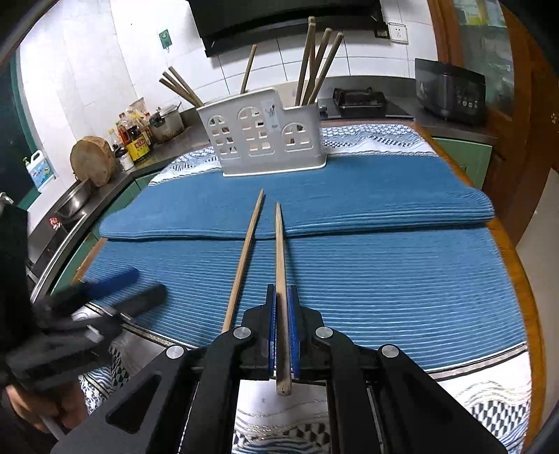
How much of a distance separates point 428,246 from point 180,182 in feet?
1.529

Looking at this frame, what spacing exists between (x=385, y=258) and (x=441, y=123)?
0.690 metres

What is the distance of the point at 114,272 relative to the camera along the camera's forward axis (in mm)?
280

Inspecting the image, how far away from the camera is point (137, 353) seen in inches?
6.81

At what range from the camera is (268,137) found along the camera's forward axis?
1.000 feet

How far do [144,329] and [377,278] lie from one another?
0.833 feet

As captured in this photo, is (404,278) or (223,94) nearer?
(404,278)

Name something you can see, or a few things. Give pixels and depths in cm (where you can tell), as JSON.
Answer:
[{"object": "table", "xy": [523, 281]}, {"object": "blue mat", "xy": [384, 272], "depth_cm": 18.4}, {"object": "white utensil holder", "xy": [265, 134], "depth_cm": 30.4}]

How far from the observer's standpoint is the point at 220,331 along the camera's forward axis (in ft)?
0.591

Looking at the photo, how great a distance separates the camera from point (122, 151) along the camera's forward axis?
811mm

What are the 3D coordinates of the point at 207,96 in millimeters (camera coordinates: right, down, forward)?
(-411, -813, 994)

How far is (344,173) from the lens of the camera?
1.000 feet

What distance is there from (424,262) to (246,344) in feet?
0.620

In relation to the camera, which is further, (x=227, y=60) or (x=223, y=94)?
(x=223, y=94)

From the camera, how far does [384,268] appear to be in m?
0.187

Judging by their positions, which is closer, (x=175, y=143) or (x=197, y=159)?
(x=197, y=159)

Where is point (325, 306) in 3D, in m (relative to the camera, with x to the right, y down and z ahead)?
(0.041, 0.059, 0.177)

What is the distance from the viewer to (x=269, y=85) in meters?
0.923
